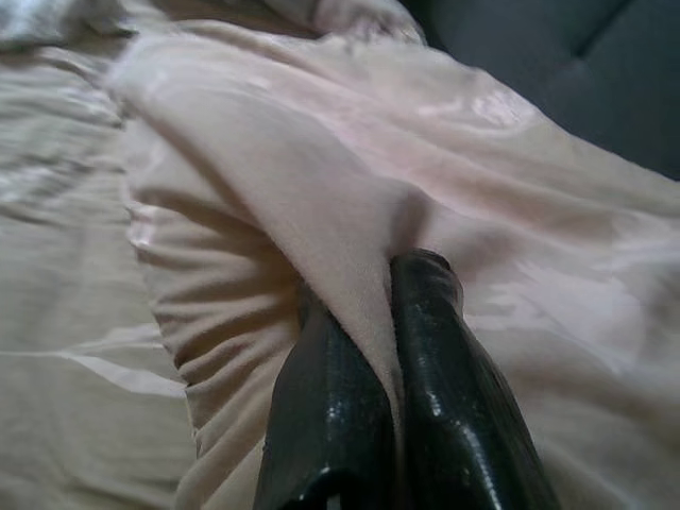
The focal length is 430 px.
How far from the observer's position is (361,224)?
0.09 m

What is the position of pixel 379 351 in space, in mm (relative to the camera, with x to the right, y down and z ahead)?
(5, 13, 61)

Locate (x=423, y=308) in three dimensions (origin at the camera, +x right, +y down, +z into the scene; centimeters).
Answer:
(1.2, 0.8, 6.5)

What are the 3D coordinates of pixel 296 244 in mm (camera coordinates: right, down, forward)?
(-9, -3, 81)

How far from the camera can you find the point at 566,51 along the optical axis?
0.50 metres

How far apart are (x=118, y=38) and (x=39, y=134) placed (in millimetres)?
190

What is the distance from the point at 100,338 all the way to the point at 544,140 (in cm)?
36.3

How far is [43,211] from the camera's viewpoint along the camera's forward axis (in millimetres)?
361

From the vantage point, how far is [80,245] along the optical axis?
35.4cm

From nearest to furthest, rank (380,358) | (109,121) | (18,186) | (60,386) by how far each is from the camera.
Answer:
(380,358) < (60,386) < (18,186) < (109,121)

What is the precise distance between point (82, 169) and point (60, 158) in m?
0.02

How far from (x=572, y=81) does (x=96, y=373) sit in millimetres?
557

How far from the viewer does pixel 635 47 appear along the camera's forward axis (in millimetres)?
425

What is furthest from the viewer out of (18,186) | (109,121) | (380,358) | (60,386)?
(109,121)

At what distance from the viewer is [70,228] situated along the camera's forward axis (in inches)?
14.20

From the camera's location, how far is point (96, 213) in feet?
1.24

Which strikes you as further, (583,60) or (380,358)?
(583,60)

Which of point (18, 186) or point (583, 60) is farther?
point (583, 60)

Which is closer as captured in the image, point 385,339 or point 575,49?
point 385,339

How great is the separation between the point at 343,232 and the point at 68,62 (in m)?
0.54

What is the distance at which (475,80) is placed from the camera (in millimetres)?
439

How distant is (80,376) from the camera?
0.894 feet

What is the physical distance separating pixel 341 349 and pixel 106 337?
11.34 inches
